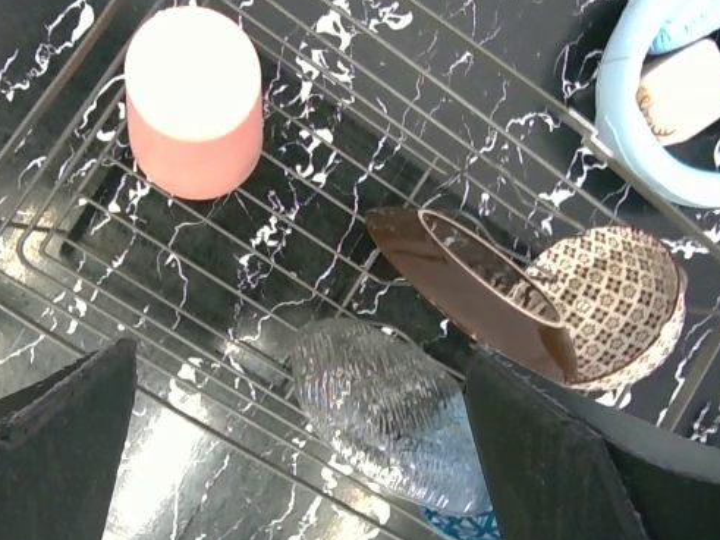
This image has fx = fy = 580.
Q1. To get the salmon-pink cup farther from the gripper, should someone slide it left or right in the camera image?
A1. left

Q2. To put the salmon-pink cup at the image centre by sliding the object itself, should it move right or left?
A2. right

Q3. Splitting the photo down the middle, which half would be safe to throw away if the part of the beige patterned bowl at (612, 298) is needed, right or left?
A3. left

